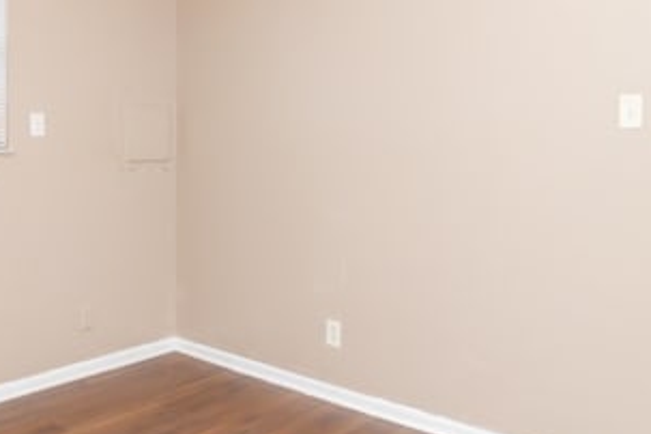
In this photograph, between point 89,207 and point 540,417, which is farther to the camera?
point 89,207

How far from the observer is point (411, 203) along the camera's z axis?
300cm

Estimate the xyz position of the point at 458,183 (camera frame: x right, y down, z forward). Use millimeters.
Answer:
(554, -148, 2845)

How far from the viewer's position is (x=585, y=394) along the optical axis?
102 inches

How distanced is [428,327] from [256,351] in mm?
1103

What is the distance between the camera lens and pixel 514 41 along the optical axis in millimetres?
2644

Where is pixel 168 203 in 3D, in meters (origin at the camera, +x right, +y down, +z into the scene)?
(-0.96, -0.09, 3.98)

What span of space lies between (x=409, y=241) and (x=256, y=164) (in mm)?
1020

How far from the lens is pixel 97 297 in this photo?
3.63 metres

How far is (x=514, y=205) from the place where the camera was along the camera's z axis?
2.70 metres

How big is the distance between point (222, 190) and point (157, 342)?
1020 mm

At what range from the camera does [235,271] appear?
376cm

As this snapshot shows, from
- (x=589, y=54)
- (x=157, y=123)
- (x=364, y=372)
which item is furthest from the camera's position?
(x=157, y=123)

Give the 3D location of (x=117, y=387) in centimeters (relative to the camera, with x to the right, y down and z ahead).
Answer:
(-108, 87, 343)

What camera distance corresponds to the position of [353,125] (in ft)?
10.4

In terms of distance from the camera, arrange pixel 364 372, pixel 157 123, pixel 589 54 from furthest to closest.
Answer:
pixel 157 123
pixel 364 372
pixel 589 54

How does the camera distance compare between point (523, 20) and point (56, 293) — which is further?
point (56, 293)

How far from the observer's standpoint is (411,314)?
305cm

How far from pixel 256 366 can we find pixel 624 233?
2.03 m

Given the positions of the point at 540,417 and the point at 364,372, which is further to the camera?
the point at 364,372

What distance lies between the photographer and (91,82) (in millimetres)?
3477

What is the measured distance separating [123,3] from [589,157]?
2577 millimetres

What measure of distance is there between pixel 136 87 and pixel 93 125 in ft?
1.19
